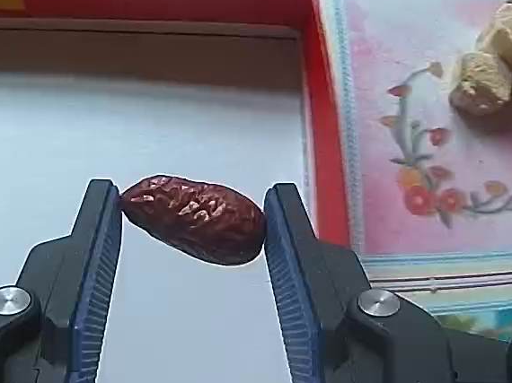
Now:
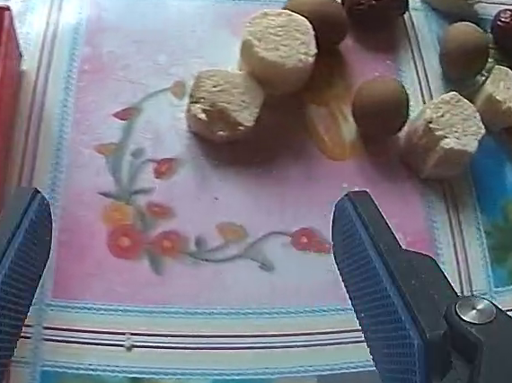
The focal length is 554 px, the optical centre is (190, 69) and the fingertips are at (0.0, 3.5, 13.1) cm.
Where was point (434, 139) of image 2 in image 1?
out of view
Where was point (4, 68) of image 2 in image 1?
[319, 49]
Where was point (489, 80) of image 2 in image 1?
out of view
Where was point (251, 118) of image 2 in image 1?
[507, 94]
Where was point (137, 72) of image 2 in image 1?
[400, 54]
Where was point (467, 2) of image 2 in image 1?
out of view
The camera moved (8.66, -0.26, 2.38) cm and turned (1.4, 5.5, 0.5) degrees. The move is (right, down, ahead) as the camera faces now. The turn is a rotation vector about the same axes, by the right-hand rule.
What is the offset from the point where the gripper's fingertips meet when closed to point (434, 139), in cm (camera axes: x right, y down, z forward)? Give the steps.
Match in image 1: out of view, so can't triangulate
Depth ≈ 17.6 cm
Right of the camera ≈ 8.4 cm
Down from the camera ≈ 2.4 cm
From the fingertips = (right, down, depth) - fingertips = (8.4, 2.4, 17.6) - (0.0, 3.5, 13.1) = (8.4, -1.1, 4.5) cm
Between the fingers? no
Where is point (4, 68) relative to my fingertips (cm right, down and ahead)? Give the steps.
Match in image 1: (319, 49)
Lens distortion: small
Without the rotation = (319, 49) rotated by (-1.4, -5.5, -0.5) degrees = (264, 62)
Parallax in x = 264 - 4 = 260 px
Pixels from centre = 264 - 190 = 74 px
Depth = (focal length · move right - pixels from centre · move ahead) / parallax = (554 · 8.66 - 74 · 2.38) / 260 = (4797.64 - 176.12) / 260 = 4621.52 / 260 = 17.8 cm
Right of the camera ≈ -6.2 cm
Down from the camera ≈ 0.0 cm
From the fingertips = (right, down, depth) - fingertips = (-6.2, 0.0, 17.8) - (0.0, 3.5, 13.1) = (-6.2, -3.5, 4.7) cm
Between the fingers? no
